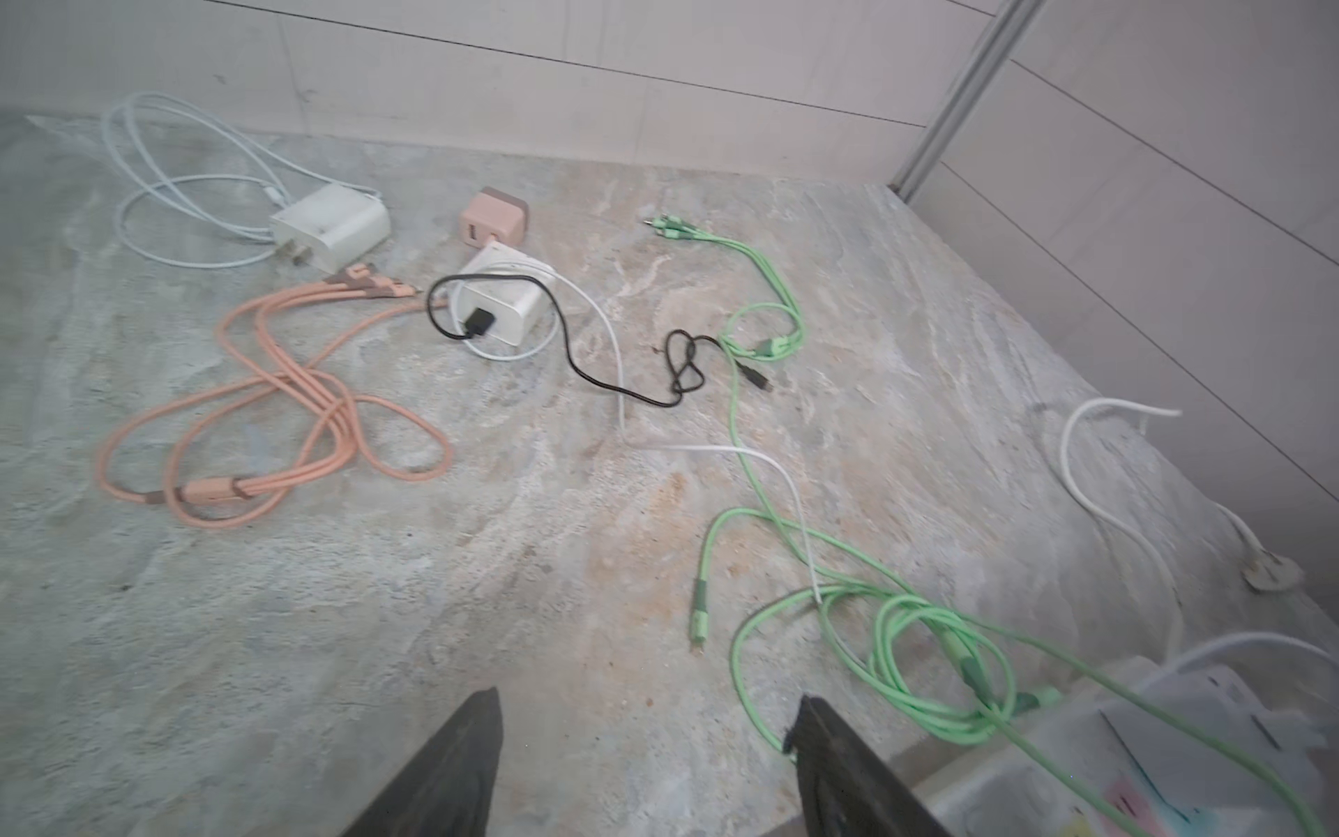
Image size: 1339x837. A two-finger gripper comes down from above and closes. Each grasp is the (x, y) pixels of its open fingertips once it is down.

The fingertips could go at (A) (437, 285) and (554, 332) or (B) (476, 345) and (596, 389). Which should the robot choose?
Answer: A

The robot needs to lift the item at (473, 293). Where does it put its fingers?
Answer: [[444, 287], [545, 330]]

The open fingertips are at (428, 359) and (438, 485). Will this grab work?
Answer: No

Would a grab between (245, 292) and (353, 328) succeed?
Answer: Yes

